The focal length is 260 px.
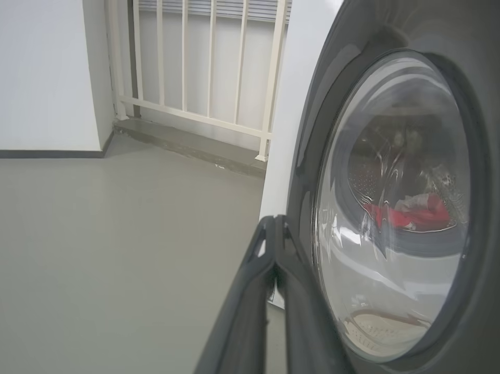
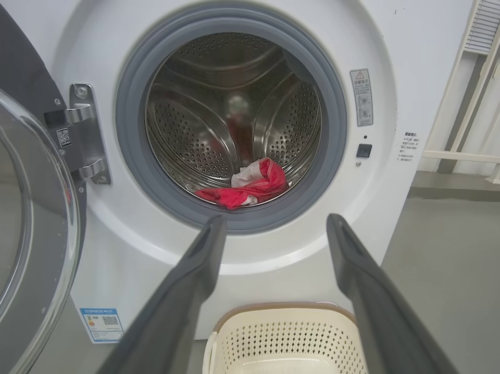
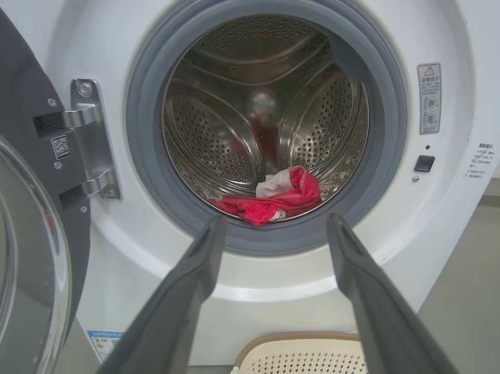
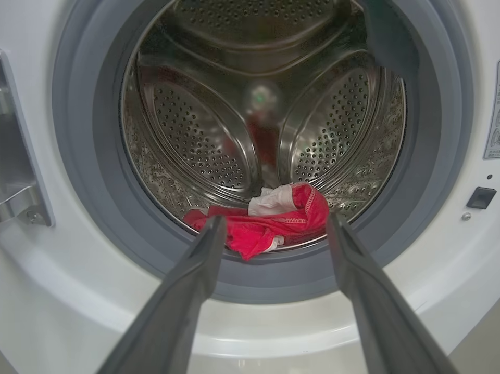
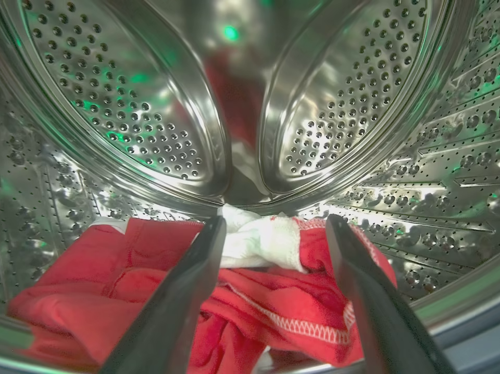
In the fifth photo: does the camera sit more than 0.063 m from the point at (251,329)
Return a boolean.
True
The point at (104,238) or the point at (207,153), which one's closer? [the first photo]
point at (104,238)
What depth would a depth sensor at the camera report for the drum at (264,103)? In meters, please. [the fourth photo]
0.551
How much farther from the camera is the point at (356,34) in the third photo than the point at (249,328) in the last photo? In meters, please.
0.149
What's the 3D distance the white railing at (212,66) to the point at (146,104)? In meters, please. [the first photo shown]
0.518
